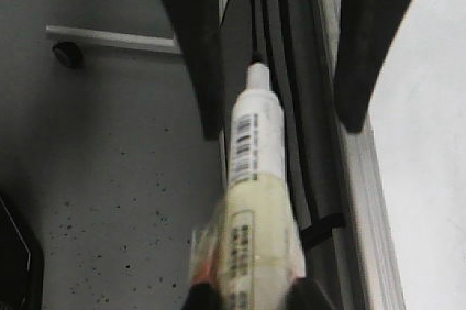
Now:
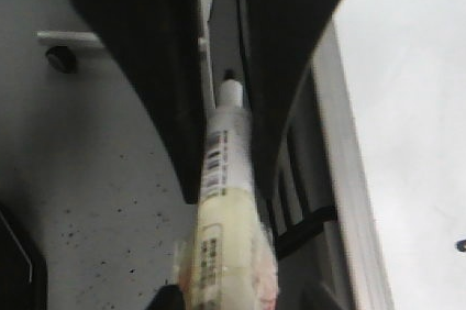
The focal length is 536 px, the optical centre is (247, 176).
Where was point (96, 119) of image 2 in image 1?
[100, 113]
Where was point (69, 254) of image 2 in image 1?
[66, 246]
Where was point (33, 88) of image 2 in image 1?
[40, 79]
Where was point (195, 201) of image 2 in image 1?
moved
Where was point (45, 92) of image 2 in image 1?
[51, 84]
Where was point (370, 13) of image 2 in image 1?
hidden
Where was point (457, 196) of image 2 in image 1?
out of view
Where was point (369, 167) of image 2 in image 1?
[387, 178]
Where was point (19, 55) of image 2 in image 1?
[27, 45]
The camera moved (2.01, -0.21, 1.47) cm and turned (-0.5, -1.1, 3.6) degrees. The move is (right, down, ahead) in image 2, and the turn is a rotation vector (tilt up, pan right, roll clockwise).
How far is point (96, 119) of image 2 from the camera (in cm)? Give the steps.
Match in image 1: (100, 113)
Lens distortion: small
Without the rotation = (100, 113) rotated by (0.5, 1.1, -3.6) degrees = (107, 118)
Disparity in x = 107 - 96 = 11 px
Pixels from centre = 107 - 247 = -140 px
Depth = (focal length * move right - pixels from centre * move ahead) / disparity = (536 * 2.01 - (-140) * 1.47) / 11 = (1077.36 - (-205.8)) / 11 = 1283.16 / 11 = 116.7 cm
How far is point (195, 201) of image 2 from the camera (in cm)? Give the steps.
Match in image 1: it moved, so can't triangulate
Depth by eye ~ 15.8 cm
